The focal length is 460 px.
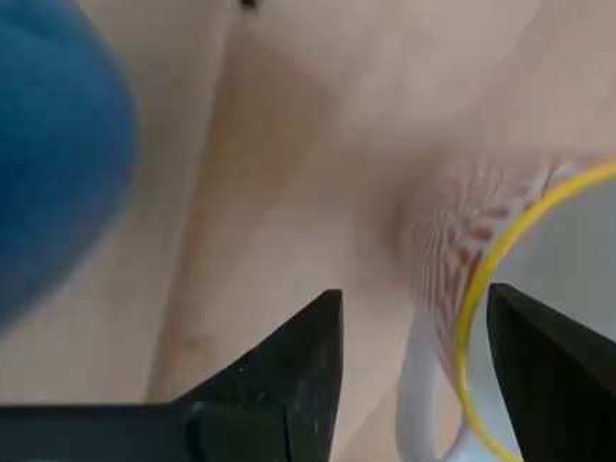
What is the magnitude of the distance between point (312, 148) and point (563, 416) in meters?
0.14

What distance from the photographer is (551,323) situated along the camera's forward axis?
76 millimetres

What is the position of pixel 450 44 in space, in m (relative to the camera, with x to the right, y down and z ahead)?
(0.059, -0.077, 0.184)

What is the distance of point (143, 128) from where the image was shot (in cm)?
18.6

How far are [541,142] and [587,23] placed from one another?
53 mm

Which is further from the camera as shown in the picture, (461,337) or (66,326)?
(66,326)

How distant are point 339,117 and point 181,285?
0.316 ft

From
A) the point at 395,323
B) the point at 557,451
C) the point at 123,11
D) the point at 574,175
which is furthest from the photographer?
the point at 395,323

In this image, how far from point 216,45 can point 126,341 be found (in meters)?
0.13

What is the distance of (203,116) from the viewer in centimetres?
18.6

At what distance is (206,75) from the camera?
183 millimetres

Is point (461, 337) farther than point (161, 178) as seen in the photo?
No

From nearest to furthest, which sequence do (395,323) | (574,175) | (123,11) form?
1. (574,175)
2. (123,11)
3. (395,323)

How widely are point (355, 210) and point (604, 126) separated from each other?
0.12 metres

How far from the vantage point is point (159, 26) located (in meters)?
0.18

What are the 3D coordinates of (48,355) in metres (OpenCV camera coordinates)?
(-0.107, 0.052, 0.202)

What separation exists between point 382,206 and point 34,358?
0.521 ft

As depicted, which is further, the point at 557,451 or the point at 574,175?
the point at 574,175

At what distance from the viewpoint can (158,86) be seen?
0.18m

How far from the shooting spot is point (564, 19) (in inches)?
7.22

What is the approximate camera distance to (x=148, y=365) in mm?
206

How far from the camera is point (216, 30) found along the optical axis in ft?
0.59

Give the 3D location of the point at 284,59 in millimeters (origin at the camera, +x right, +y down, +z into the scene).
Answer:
(-9, -67, 183)
